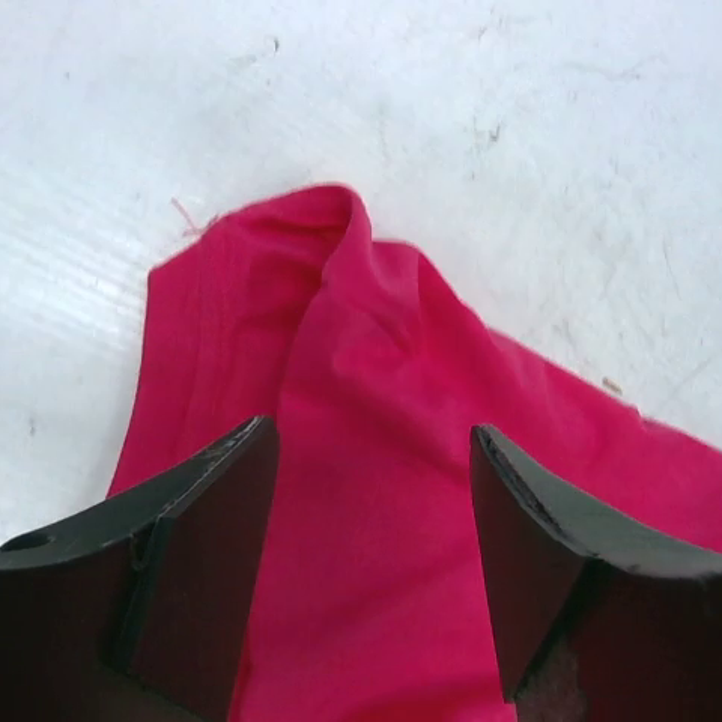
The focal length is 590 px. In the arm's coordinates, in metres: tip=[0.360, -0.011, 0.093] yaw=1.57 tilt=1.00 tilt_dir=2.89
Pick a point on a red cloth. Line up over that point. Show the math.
Red cloth: pixel (306, 322)
Spot straight below the gripper: (312, 426)
Gap right in the picture ≈ -0.006 m
Gap up in the picture ≈ 0.035 m
Picture right, in the arm's axes = (cos(yaw), sin(yaw)) = (cos(1.57), sin(1.57)) = (0.001, 1.000)
Picture up, in the arm's axes = (-sin(yaw), cos(yaw)) = (-1.000, 0.001)
Move = gap right × picture right + gap up × picture up = -0.006 × (0.001, 1.000) + 0.035 × (-1.000, 0.001) = (-0.035, -0.006) m
Goal = tip + move = (0.360, -0.011) + (-0.035, -0.006) = (0.325, -0.017) m
Distance to move = √((-0.035)² + (-0.006)²) = 0.036 m
Lined up already (within 0.02 m)? 0.036 ≥ 0.02, so no
